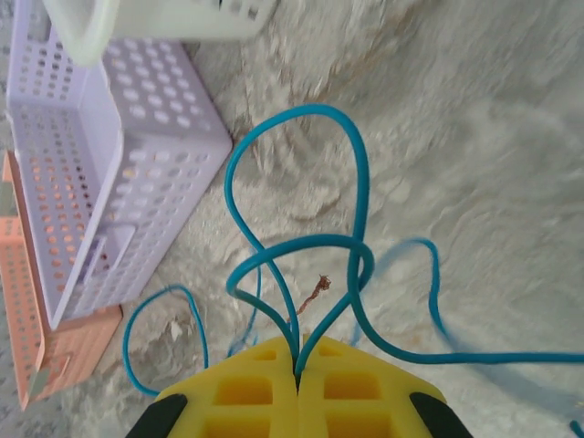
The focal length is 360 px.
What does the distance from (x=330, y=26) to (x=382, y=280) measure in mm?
138

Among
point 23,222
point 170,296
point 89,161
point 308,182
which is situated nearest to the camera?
point 308,182

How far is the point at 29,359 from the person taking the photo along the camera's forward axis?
50.3 centimetres

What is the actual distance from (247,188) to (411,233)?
0.12 metres

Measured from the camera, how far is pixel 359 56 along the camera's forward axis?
18.0 cm

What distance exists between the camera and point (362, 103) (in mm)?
180

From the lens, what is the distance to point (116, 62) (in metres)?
0.22

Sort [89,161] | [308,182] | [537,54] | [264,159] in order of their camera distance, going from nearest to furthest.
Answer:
[537,54]
[308,182]
[264,159]
[89,161]

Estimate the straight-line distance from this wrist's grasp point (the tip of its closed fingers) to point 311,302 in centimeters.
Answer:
11.7

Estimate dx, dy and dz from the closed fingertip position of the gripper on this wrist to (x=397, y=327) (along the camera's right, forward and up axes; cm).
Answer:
(4.9, 7.8, -1.6)

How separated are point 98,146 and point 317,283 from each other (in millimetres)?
382

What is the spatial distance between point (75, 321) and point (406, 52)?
0.41 meters

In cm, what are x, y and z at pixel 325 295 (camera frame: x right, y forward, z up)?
(1.8, 20.2, -4.3)

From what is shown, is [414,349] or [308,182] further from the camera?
[308,182]

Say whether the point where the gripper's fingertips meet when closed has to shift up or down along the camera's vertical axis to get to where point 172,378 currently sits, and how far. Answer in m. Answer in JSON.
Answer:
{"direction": "down", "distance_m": 0.118}

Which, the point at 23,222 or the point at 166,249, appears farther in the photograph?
the point at 23,222

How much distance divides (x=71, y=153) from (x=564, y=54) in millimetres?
503

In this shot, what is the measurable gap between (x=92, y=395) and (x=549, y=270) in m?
0.61

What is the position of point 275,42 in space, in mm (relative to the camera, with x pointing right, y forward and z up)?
(-11, 222, 111)

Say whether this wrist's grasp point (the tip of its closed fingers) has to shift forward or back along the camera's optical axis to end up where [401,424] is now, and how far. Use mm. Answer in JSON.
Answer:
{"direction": "back", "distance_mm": 38}

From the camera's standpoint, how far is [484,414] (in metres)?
0.14

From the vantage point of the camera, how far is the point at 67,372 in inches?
17.61

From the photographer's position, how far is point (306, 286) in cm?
21.2

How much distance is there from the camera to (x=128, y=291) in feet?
1.17

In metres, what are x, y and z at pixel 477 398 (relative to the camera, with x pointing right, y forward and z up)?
(0.076, 0.146, -0.074)

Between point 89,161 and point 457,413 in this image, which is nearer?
point 457,413

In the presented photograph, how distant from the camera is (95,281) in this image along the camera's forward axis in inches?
11.55
